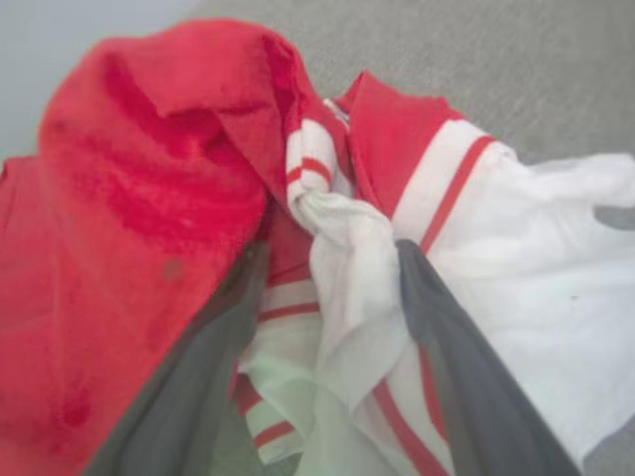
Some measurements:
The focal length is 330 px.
**Question:** Say whether the spot at [280, 26] sits closer to the lens than the spot at [579, 77] does. (Y/N)
**Answer:** N

**Question:** Is the separation between the spot at [480, 98] and the camera under 80mm? (Y/N)
**Answer:** N

**Question:** Can you estimate how far the spot at [514, 136] is from the spot at [480, 98]? I need it in mm. Leave out the unit.
**Answer:** 26

**Question:** I need to know if the spot at [412, 82] is closer than 400mm to the camera. (Y/N)
**Answer:** Y

**Question:** What's the camera's distance to the spot at [585, 56]? I need it in mm. Leave out the unit.
**Answer:** 153

